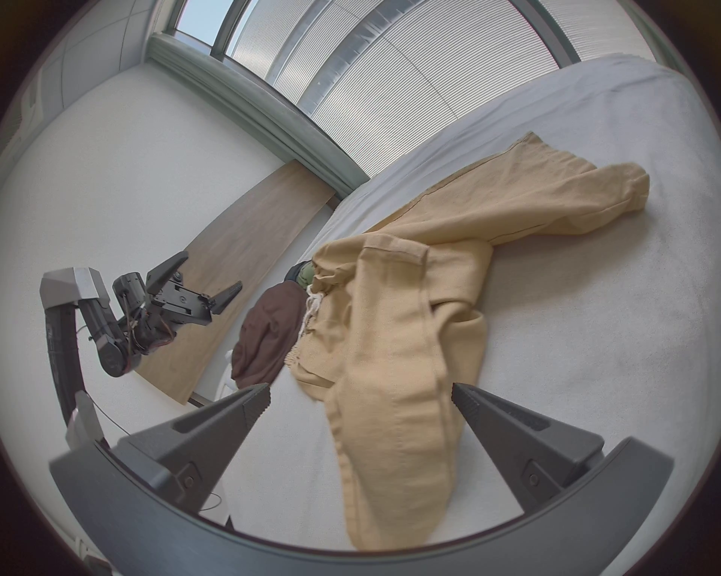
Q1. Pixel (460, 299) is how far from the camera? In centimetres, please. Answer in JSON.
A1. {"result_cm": 10.7}

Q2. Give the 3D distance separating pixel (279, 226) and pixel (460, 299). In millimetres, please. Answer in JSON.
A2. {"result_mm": 1097}

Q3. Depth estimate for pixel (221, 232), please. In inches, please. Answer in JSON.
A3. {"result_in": 32.5}

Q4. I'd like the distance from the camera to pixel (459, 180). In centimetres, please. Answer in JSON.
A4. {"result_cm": 25.1}

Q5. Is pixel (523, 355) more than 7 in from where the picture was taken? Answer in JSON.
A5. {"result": false}

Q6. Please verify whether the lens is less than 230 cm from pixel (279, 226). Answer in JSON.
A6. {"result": true}

